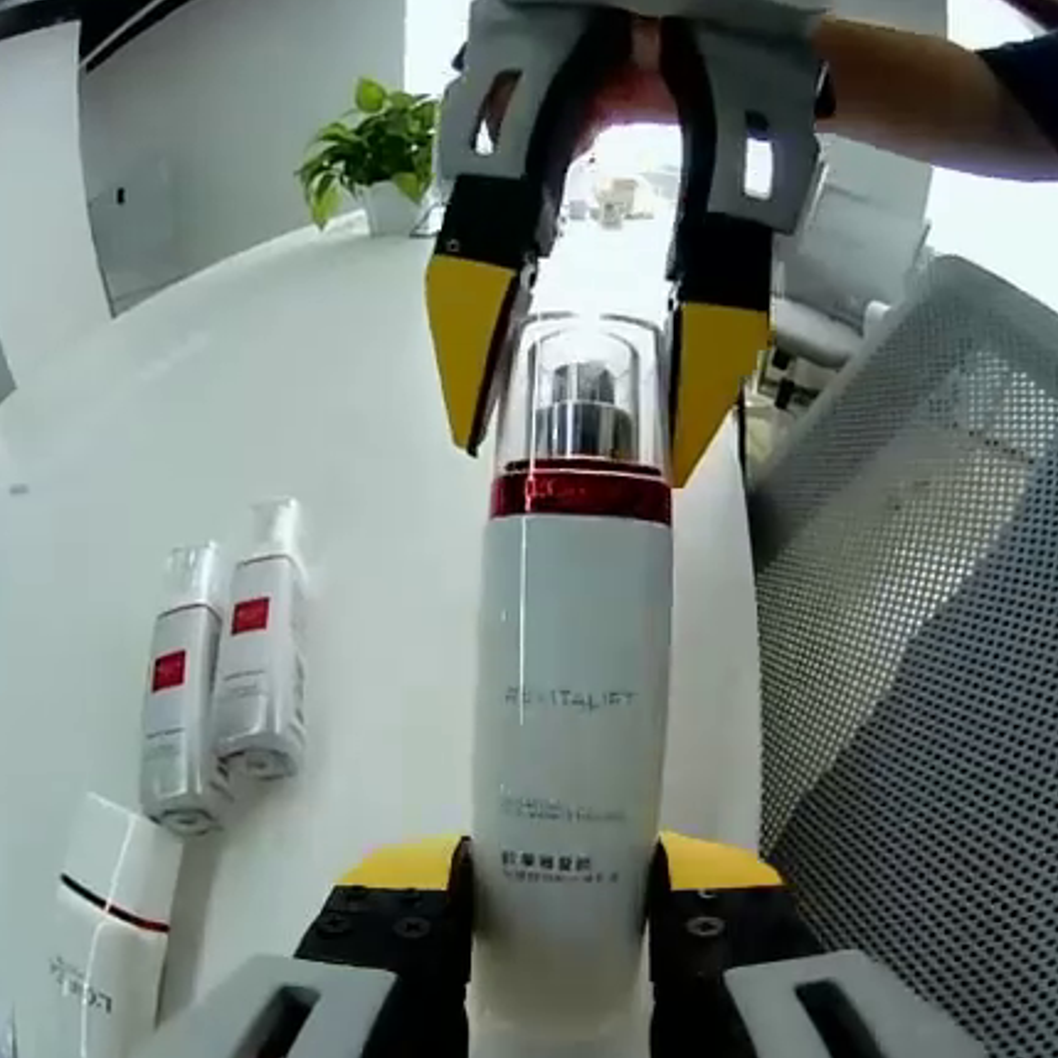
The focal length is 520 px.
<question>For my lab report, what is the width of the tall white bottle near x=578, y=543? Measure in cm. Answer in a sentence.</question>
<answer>My estimate is 3.6 cm.</answer>
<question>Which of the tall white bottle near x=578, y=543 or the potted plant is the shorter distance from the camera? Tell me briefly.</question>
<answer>Should be the tall white bottle.</answer>
